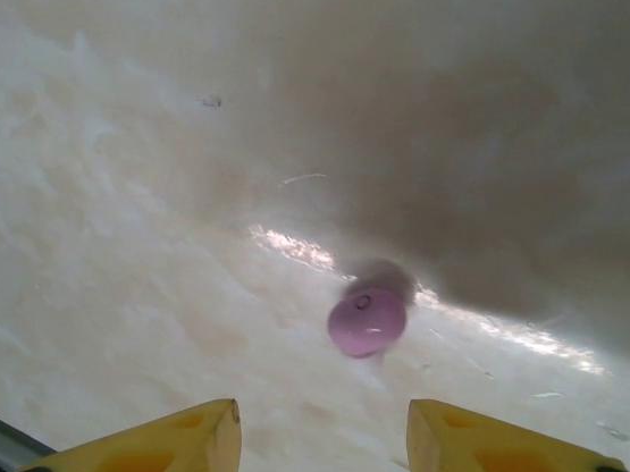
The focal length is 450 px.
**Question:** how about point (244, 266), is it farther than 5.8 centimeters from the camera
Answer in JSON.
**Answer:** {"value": true}

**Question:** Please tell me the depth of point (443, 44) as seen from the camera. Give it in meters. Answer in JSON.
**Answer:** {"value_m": 0.098}

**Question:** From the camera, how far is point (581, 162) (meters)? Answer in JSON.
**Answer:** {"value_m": 0.096}

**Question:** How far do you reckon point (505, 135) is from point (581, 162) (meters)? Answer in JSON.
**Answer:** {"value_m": 0.017}

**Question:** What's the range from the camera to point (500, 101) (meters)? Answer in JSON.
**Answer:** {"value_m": 0.097}

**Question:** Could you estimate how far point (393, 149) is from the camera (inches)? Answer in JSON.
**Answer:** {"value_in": 4.3}

